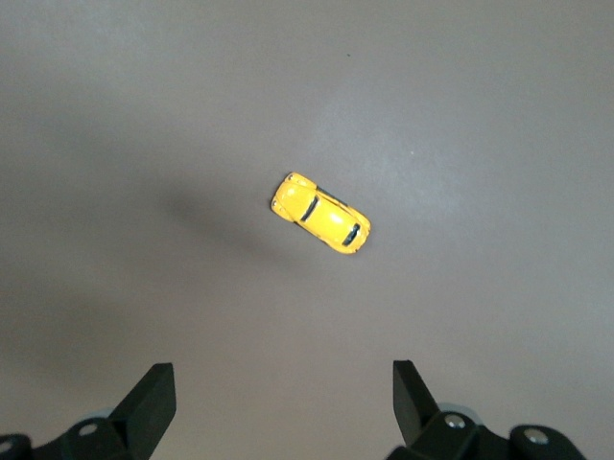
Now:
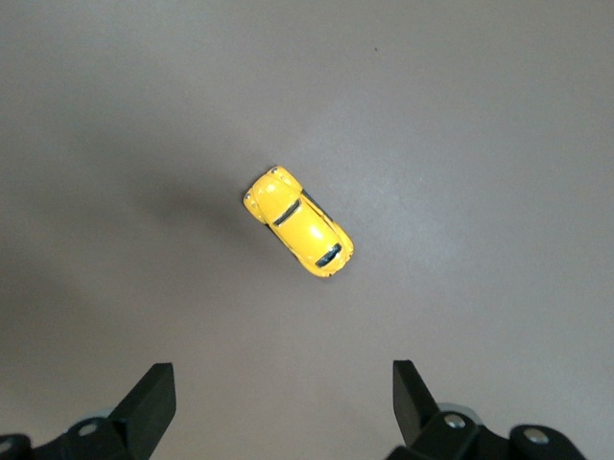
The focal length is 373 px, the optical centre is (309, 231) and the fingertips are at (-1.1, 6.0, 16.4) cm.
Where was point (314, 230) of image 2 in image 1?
[334, 217]
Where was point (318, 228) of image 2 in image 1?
[337, 215]
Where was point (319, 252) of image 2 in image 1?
[343, 234]
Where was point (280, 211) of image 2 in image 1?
[303, 209]
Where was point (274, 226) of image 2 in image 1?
[302, 222]
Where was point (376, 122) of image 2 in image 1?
[364, 115]
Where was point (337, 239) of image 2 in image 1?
[354, 220]
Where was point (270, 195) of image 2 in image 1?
[292, 198]
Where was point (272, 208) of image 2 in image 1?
[297, 208]
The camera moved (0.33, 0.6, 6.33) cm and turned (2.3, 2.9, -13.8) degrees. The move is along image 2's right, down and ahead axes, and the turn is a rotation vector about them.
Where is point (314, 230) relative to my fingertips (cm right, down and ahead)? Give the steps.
Match in image 1: (334, 217)
Lens distortion: small
Without the rotation = (334, 217) rotated by (-2.3, -2.9, 13.8) degrees = (316, 236)
Shift in y = 236 − 230 = 6 px, too small to triangulate
Estimated depth ≈ 29.9 cm
Right of the camera = (x − centre x) × depth / focal length = (314 − 309) × 29.9 / 373 = 0.4 cm
Down from the camera = (y − centre y) × depth / focal length = (230 − 231) × 29.9 / 373 = -0.1 cm
Offset = (right, down, depth) − fingertips = (0.4, -0.1, 29.9) − (-1.1, 6.0, 16.4) = (1.5, -6.1, 13.5) cm
Between the fingers? no
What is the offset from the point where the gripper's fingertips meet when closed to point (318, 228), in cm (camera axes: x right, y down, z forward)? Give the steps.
Match in image 1: (337, 215)
Lens distortion: small
Without the rotation = (337, 215) rotated by (-2.3, -2.9, 13.8) degrees = (319, 235)
Shift in y = 235 − 228 = 7 px, too small to triangulate
Estimated depth ≈ 30.0 cm
Right of the camera = (x − centre x) × depth / focal length = (318 − 309) × 30.0 / 373 = 0.7 cm
Down from the camera = (y − centre y) × depth / focal length = (228 − 231) × 30.0 / 373 = -0.2 cm
Offset = (right, down, depth) − fingertips = (0.7, -0.2, 30.0) − (-1.1, 6.0, 16.4) = (1.8, -6.2, 13.6) cm
Between the fingers? no
